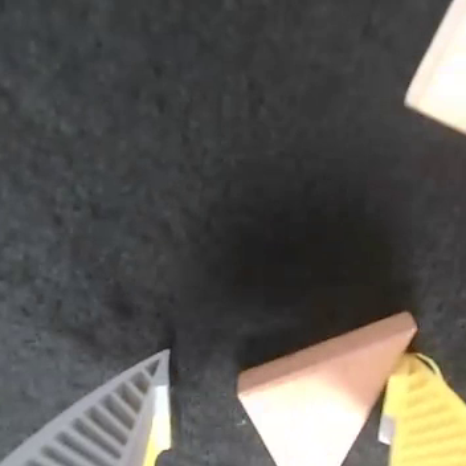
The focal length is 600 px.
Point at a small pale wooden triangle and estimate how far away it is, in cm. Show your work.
Pixel: (307, 401)
Edge pixels: (266, 364), (366, 420)
Span in pixels = √((366 - 266)² + (420 - 364)²) = 115 px
Real span ≈ 2.2 cm
Depth = focal length · real span / span in pixels = 600 · 2.2 / 115 = 11.5 cm
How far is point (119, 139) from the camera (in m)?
0.11
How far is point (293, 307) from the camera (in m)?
0.12
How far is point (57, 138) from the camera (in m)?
0.11
